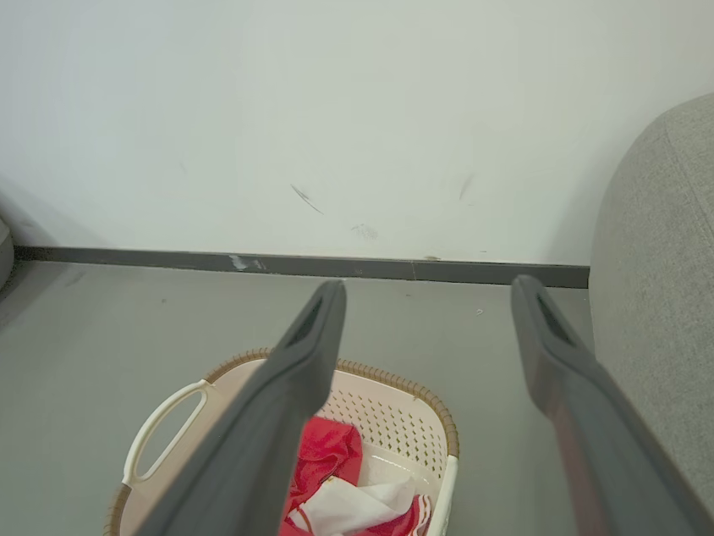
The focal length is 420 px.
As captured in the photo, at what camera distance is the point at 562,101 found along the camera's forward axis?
43.3cm

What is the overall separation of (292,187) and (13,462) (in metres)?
0.58

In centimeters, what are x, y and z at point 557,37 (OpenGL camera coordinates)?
(19.4, 22.4, -39.4)

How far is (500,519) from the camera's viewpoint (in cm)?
42.6

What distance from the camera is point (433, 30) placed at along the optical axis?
1.427ft

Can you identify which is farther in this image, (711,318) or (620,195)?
(620,195)

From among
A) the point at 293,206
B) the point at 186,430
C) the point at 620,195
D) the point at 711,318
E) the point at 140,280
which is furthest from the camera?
the point at 140,280

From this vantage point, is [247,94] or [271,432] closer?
[271,432]

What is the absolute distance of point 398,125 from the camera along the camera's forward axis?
0.53 m

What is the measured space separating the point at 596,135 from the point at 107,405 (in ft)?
2.56

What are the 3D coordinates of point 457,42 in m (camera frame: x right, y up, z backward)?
(0.105, 0.234, -0.434)

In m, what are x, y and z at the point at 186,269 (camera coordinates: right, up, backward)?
(-0.342, -0.004, -0.906)

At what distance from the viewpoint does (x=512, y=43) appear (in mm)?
414

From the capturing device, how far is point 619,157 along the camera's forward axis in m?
0.45

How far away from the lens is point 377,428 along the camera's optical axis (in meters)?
0.48

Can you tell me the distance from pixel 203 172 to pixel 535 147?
50.0cm

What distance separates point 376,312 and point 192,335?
0.32 metres

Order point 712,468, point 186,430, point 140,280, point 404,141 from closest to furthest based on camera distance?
point 712,468, point 186,430, point 404,141, point 140,280

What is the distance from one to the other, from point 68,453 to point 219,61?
23.05 inches

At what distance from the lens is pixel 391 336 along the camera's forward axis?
2.105 ft

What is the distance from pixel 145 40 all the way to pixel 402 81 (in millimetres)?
341

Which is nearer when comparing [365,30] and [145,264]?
[365,30]

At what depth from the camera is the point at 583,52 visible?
0.40 meters
